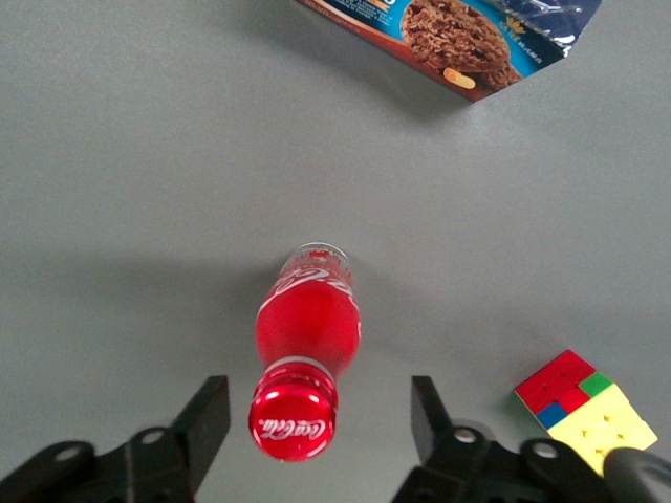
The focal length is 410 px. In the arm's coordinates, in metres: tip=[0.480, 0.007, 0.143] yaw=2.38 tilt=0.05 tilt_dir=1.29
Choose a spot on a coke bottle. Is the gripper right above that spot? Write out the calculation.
Coke bottle: at (307, 325)
Where the gripper would land: (315, 390)
Gap right in the picture ≈ -0.002 m
Gap up in the picture ≈ 0.023 m
Picture right, in the arm's axes = (cos(yaw), sin(yaw)) = (cos(2.38), sin(2.38)) = (-0.724, 0.690)
Picture up, in the arm's axes = (-sin(yaw), cos(yaw)) = (-0.690, -0.724)
Move = gap right × picture right + gap up × picture up = -0.002 × (-0.724, 0.690) + 0.023 × (-0.690, -0.724) = (-0.014, -0.018) m
Target = tip + move = (0.480, 0.007) + (-0.014, -0.018) = (0.466, -0.011) m
Distance to move = √((-0.014)² + (-0.018)²) = 0.023 m
Lined up (within 0.02 m)? 0.023 ≥ 0.02, so no
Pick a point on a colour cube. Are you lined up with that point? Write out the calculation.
Colour cube: at (576, 410)
Where the gripper would land: (315, 390)
Gap right in the picture ≈ 0.169 m
Gap up in the picture ≈ -0.077 m
Picture right, in the arm's axes = (cos(yaw), sin(yaw)) = (cos(2.38), sin(2.38)) = (-0.724, 0.690)
Picture up, in the arm's axes = (-sin(yaw), cos(yaw)) = (-0.690, -0.724)
Move = gap right × picture right + gap up × picture up = 0.169 × (-0.724, 0.690) + (-0.077) × (-0.690, -0.724) = (-0.069, 0.172) m
Target = tip + move = (0.480, 0.007) + (-0.069, 0.172) = (0.411, 0.179) m
Distance to move = √((-0.069)² + 0.172²) = 0.185 m
Lined up (within 0.02 m)? 0.185 ≥ 0.02, so no
